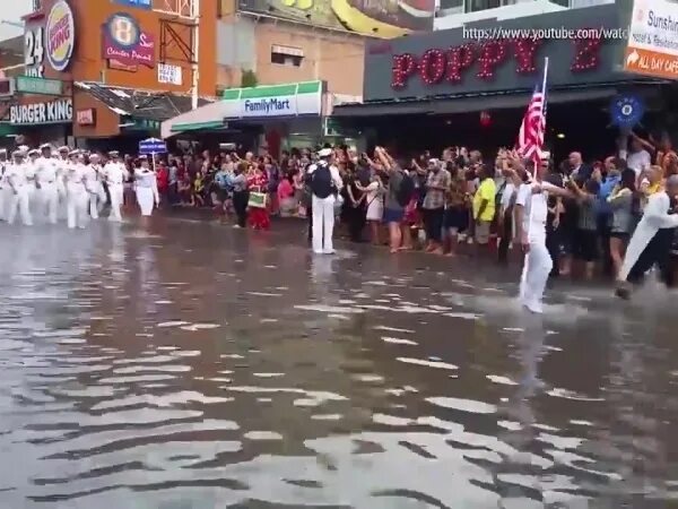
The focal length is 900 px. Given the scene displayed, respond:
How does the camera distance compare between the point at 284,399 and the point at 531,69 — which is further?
the point at 531,69

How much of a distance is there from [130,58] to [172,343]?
29941mm

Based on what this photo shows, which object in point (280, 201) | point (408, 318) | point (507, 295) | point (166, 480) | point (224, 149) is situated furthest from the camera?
point (224, 149)

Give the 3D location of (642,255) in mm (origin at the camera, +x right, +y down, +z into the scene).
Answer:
(4049, 8, 12075)

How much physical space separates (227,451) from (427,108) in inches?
635

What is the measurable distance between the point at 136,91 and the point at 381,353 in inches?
1232

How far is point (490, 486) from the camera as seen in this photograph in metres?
4.91

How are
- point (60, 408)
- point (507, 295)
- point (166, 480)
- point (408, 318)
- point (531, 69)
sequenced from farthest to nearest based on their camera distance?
point (531, 69) → point (507, 295) → point (408, 318) → point (60, 408) → point (166, 480)

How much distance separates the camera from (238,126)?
28.2 metres

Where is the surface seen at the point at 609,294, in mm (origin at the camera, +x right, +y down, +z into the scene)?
(3593, 533, 12001)

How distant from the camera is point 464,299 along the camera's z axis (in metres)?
11.2

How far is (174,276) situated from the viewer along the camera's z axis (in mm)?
12485

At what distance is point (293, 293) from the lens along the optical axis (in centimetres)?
1119

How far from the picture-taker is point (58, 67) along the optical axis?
37.9 m

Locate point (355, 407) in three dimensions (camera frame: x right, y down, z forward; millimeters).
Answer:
(114, 1071, 6274)

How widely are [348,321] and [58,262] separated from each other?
612 cm

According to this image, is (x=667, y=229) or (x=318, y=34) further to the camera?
(x=318, y=34)

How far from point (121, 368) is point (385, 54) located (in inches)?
683

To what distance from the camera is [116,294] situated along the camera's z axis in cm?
1072

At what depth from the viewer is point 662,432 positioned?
599 centimetres

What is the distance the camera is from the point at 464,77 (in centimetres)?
2070

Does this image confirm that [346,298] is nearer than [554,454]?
No

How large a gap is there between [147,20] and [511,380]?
3277 centimetres
